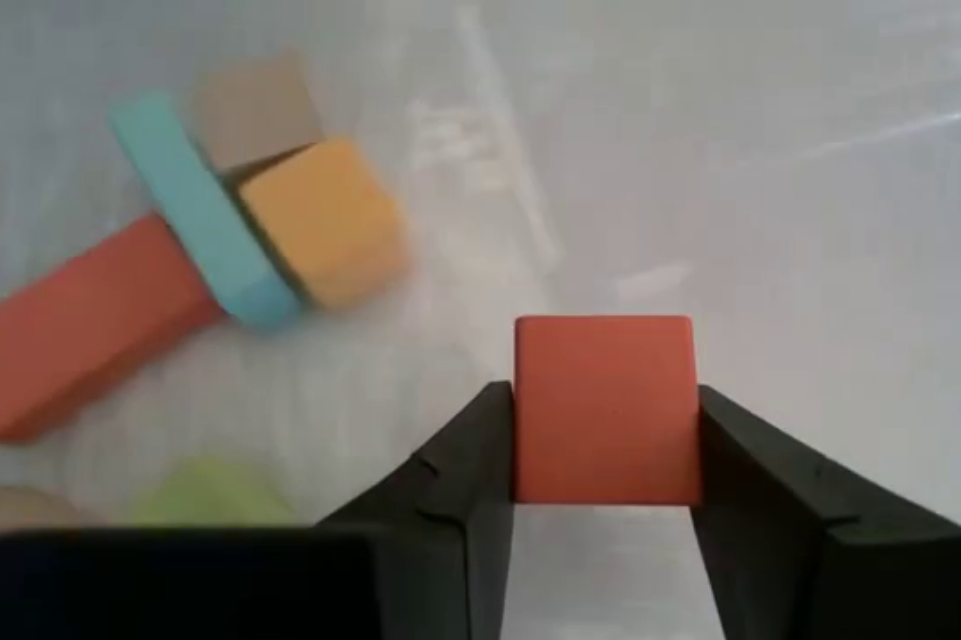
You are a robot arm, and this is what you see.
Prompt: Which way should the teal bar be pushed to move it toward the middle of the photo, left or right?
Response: right

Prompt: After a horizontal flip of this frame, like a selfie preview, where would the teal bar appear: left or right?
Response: right

